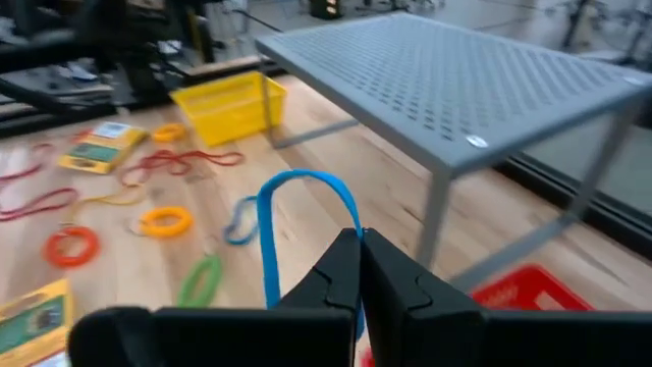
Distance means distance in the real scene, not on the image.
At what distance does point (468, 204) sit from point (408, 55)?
18.0 cm

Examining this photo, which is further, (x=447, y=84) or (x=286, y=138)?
(x=286, y=138)

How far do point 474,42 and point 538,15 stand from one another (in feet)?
13.790

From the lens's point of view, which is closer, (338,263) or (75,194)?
(338,263)

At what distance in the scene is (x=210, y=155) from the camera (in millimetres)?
478

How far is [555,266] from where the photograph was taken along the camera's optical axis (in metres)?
0.310

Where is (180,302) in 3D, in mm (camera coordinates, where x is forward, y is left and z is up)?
(291, 129, -104)

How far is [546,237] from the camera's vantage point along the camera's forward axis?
338mm

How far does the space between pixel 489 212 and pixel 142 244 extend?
380 mm

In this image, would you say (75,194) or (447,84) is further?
(75,194)

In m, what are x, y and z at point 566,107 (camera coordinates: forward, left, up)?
(0.227, -0.167, 0.053)

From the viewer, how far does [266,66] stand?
73.3cm

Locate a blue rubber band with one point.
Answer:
[295, 189]

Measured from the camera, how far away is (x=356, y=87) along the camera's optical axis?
0.881 feet

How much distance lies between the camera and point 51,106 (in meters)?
0.555

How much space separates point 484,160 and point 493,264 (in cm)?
16.7

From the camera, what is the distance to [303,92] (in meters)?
0.656

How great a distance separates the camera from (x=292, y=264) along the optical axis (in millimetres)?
322
